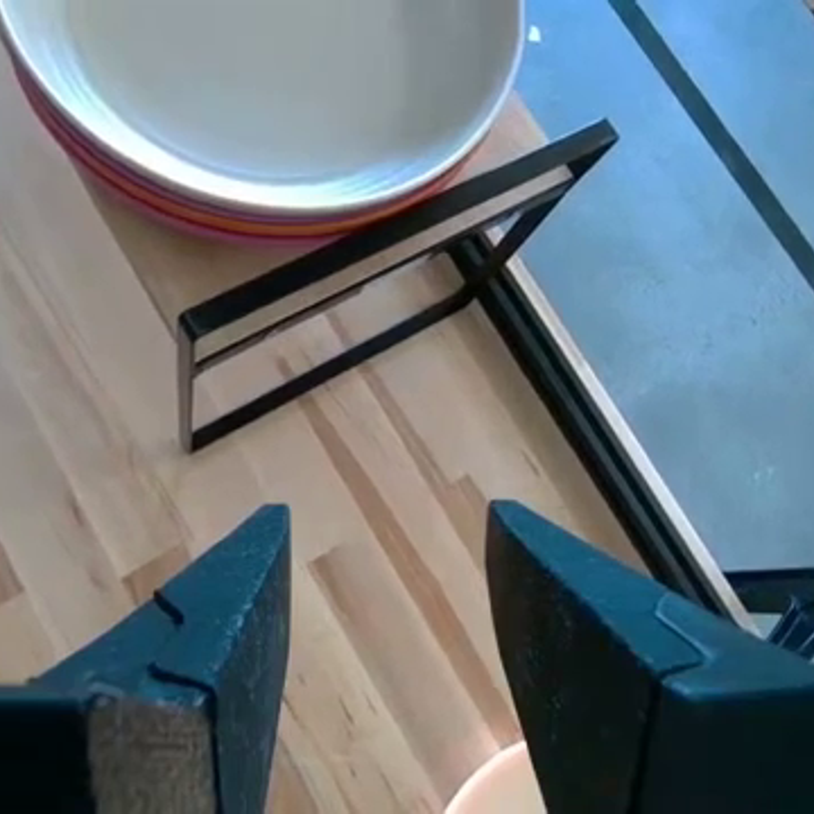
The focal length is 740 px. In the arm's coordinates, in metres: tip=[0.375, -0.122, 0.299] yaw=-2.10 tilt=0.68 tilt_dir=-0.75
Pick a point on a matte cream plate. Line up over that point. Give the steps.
Matte cream plate: at (292, 105)
Going straight down, the gripper lands at: (246, 611)
Error right in the picture ≈ -0.001 m
Error up in the picture ≈ 0.181 m
Picture right, in the arm's axes = (cos(yaw), sin(yaw)) = (cos(-2.10), sin(-2.10)) = (-0.505, -0.863)
Picture up, in the arm's axes = (-sin(yaw), cos(yaw)) = (0.863, -0.505)
Move = error right × picture right + error up × picture up = -0.001 × (-0.505, -0.863) + 0.181 × (0.863, -0.505) = (0.157, -0.091) m
New position = tip + move = (0.375, -0.122) + (0.157, -0.091) = (0.532, -0.213) m
Length of the move = √(0.157² + (-0.091)²) = 0.181 m
Lined up already (within 0.02 m)? 0.181 ≥ 0.02, so no
